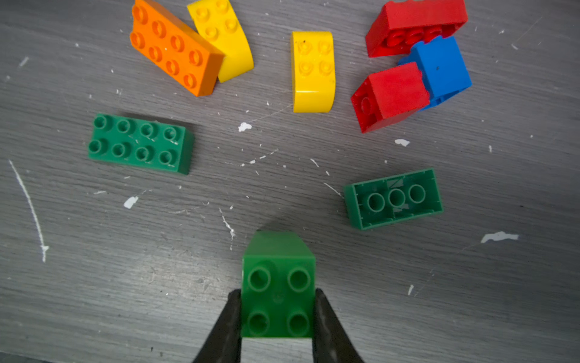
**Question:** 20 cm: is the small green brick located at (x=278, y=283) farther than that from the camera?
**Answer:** no

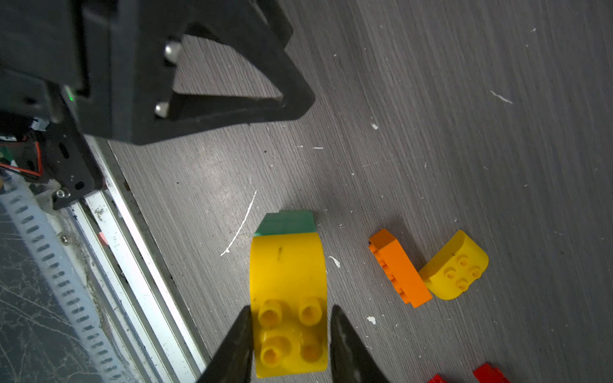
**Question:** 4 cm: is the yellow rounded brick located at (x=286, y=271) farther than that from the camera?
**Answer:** yes

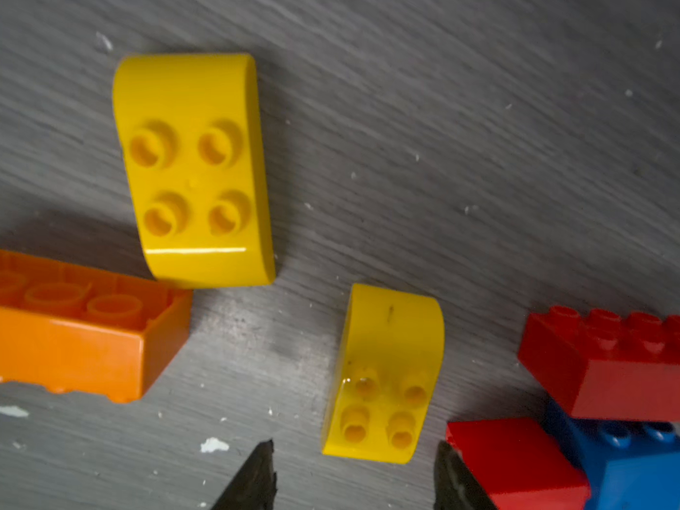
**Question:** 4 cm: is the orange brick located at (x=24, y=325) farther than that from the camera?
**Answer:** yes

